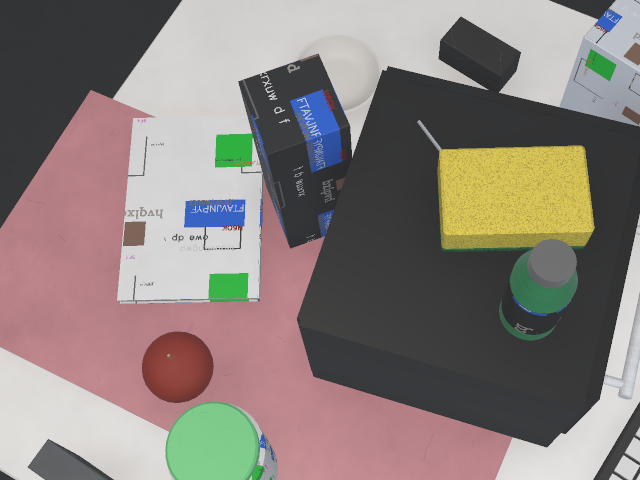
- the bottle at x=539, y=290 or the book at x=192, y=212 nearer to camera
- the bottle
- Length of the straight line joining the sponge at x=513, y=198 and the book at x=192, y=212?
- approx. 35.3 centimeters
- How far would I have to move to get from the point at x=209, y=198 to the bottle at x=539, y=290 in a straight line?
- approx. 41.1 centimeters
